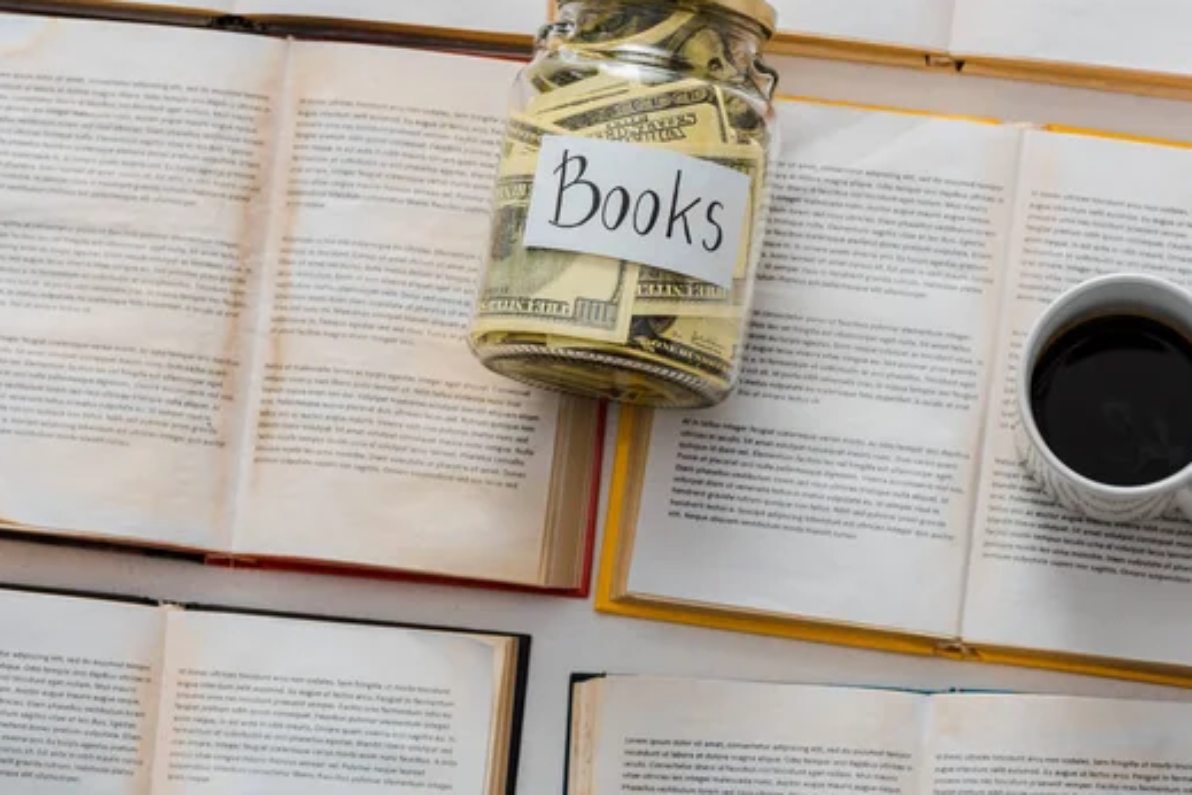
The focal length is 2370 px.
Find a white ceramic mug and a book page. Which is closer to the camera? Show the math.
White ceramic mug: at (1181, 485), depth ≈ 82.0 cm
Book page: at (389, 329), depth ≈ 91.5 cm
Depths: 82.0 < 91.5
Closer to the camera: white ceramic mug
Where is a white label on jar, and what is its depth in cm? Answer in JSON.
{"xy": [639, 205], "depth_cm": 83.5}
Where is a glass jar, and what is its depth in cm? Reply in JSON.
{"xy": [630, 191], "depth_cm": 83.5}
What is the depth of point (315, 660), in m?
0.906
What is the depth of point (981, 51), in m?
0.916
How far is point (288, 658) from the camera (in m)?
0.907
